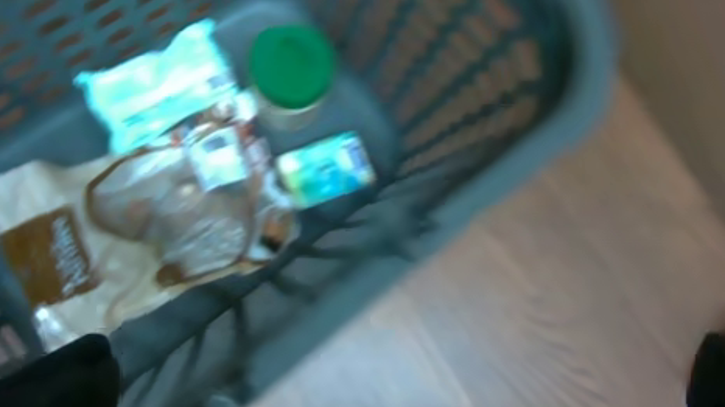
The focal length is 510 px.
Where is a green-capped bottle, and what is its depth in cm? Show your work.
Position in the image: (293, 62)
Endpoints: (251, 77), (333, 77)
Size in pixels = 333 − 251 = 82 px
Real size ≈ 6.5 cm
Depth = focal length × real size ÷ size in pixels = 510 × 6.5 ÷ 82 = 40.4 cm
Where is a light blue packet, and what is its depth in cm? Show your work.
Position in the image: (153, 84)
Endpoints: (96, 116), (225, 59)
Size in pixels = √((225 − 96)² + (116 − 59)²) = 141 px
Real size ≈ 11.9 cm
Depth = focal length × real size ÷ size in pixels = 510 × 11.9 ÷ 141 = 43.0 cm
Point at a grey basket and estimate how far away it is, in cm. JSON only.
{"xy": [526, 0], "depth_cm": 28.2}
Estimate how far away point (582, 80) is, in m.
0.254
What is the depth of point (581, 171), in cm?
57.3
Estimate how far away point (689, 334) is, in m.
0.561
